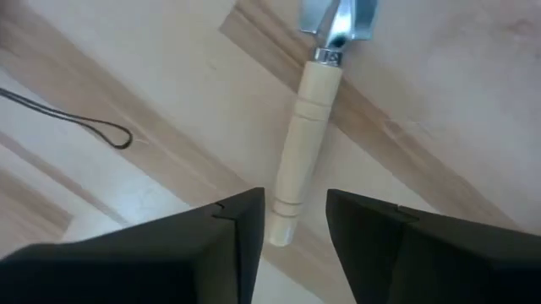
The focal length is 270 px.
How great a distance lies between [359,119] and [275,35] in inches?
2.15

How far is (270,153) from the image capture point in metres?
0.143

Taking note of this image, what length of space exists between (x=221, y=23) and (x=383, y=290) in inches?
4.69

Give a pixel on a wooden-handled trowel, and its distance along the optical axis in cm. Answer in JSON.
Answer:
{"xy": [308, 148], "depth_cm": 12.5}

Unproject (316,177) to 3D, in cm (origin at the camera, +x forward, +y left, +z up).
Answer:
(14.5, -2.4, -1.3)

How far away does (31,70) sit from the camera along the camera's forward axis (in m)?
0.143

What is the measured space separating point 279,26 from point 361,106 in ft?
0.171

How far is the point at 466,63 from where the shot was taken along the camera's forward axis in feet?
0.383

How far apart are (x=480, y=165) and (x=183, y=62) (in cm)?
15.2

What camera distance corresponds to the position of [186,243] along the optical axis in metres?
0.046

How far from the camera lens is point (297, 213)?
140 millimetres

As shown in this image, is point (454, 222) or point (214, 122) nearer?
point (454, 222)

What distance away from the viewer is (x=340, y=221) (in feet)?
0.304

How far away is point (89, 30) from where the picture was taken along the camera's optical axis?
5.20 inches

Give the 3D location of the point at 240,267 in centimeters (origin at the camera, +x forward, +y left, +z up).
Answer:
(6.9, 0.8, -2.8)

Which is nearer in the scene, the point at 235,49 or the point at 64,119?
the point at 235,49

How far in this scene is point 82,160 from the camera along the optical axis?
16.0 cm
